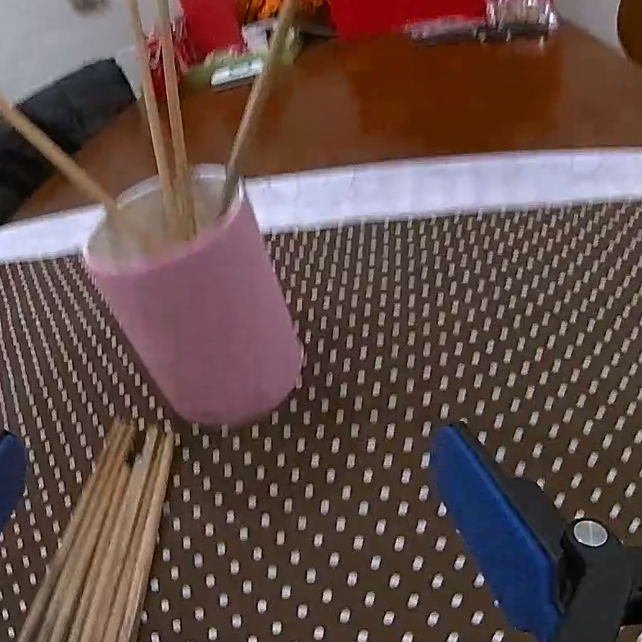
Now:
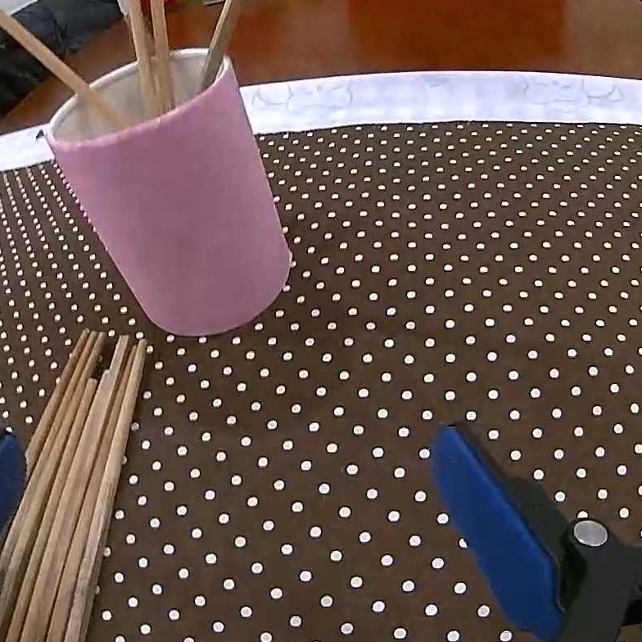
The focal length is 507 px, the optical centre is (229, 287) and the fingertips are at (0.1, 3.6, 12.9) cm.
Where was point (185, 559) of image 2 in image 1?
[214, 622]
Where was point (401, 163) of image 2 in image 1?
[402, 260]
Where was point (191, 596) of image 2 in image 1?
out of view
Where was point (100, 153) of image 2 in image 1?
[132, 279]
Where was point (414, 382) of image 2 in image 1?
[413, 464]
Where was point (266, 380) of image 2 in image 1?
[283, 467]
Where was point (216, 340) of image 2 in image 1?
[237, 432]
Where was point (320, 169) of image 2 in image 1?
[328, 268]
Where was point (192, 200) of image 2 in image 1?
[213, 314]
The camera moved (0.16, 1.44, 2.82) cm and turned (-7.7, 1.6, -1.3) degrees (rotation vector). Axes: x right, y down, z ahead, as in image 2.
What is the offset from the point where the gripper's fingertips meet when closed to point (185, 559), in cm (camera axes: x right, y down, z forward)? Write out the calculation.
Same point in image 1: (214, 622)
Lens distortion: too large to triangulate
Depth ≈ 16.4 cm
Right of the camera ≈ -1.6 cm
Down from the camera ≈ 9.8 cm
Offset = (right, down, depth) − fingertips = (-1.6, 9.8, 16.4) − (0.1, 3.6, 12.9) = (-1.7, 6.2, 3.5) cm
If I closed now, would that point be between the fingertips? no
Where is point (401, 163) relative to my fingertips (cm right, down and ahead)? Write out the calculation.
Same point in image 1: (402, 260)
Lens distortion: too large to triangulate
Depth ≈ 28.3 cm
Right of the camera ≈ 10.2 cm
Down from the camera ≈ -7.4 cm
Offset = (right, down, depth) − fingertips = (10.2, -7.4, 28.3) − (0.1, 3.6, 12.9) = (10.1, -11.0, 15.4) cm
If I closed now, would that point be between the fingertips? no
